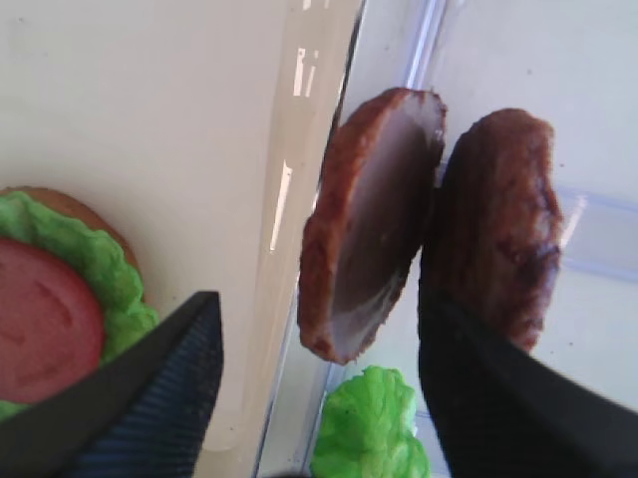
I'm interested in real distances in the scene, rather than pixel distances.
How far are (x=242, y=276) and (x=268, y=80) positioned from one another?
0.088m

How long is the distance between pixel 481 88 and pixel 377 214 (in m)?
0.083

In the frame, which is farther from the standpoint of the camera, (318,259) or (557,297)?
(557,297)

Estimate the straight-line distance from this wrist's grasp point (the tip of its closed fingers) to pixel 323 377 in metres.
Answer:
0.130

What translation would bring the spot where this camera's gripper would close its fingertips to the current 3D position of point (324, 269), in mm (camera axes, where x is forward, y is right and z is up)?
(5, 1, 13)

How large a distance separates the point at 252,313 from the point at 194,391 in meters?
0.132

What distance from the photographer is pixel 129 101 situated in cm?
19.8

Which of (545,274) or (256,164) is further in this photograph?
(256,164)

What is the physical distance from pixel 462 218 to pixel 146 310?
13.5cm

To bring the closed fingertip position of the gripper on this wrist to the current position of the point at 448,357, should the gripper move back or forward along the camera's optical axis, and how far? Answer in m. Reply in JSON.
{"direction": "back", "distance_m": 0.023}

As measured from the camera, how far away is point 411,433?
180mm

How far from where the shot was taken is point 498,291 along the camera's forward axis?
116mm

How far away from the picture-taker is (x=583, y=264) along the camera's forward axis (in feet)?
0.697

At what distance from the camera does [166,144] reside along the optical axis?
204mm

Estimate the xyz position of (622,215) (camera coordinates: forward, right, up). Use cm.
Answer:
(20.4, 12.5, 0.3)

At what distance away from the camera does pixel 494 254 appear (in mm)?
116

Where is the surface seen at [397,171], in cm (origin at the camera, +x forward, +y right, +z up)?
(14.6, 2.3, 1.6)

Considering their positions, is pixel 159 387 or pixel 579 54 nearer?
pixel 159 387

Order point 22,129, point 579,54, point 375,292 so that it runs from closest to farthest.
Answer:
point 375,292
point 579,54
point 22,129

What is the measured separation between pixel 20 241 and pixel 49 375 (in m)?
0.062

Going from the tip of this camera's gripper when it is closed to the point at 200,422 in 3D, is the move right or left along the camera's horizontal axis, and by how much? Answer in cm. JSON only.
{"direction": "left", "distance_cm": 2.5}

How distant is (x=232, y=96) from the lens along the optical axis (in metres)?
0.196

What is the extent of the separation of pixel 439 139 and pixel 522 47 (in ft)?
0.162

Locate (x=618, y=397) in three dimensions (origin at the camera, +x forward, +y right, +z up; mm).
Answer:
(237, 143, -84)

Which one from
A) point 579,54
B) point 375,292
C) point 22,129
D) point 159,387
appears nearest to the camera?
point 159,387

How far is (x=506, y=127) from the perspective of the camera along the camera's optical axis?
0.137 metres

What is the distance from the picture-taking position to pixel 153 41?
0.190m
